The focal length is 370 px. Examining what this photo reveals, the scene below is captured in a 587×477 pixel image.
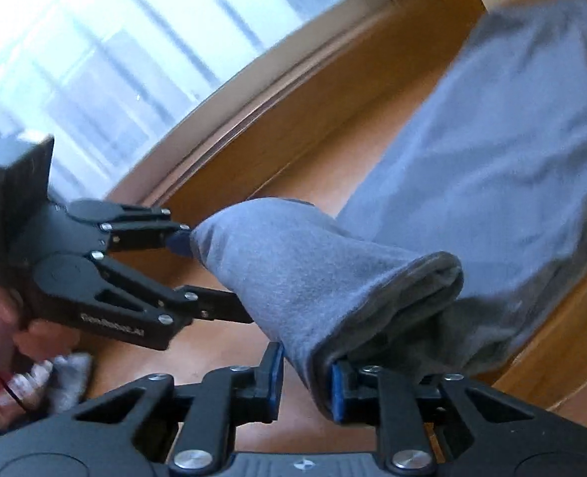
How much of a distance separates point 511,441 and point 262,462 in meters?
0.047

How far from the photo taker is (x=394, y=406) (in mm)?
74

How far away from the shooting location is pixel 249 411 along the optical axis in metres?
0.089

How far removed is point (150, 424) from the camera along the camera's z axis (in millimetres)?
68

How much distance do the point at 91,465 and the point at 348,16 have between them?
2.408 ft

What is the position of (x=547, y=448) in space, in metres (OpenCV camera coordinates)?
(0.047, 0.038, 0.048)

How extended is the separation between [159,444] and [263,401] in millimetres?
29

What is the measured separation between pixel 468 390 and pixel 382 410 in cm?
2.4

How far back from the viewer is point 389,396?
3.12 inches

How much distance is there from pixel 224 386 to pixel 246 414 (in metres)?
0.012

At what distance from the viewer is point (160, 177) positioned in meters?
0.622

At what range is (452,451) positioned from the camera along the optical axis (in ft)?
0.221

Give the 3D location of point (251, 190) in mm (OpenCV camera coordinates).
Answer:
(-65, -76, 578)

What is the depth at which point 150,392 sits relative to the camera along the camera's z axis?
3.06 inches

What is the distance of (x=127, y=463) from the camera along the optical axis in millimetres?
51

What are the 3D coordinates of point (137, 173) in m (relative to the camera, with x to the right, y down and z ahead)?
(-0.275, -0.118, 0.611)

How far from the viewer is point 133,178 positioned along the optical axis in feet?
2.008

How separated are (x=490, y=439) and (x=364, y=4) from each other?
2.425 ft
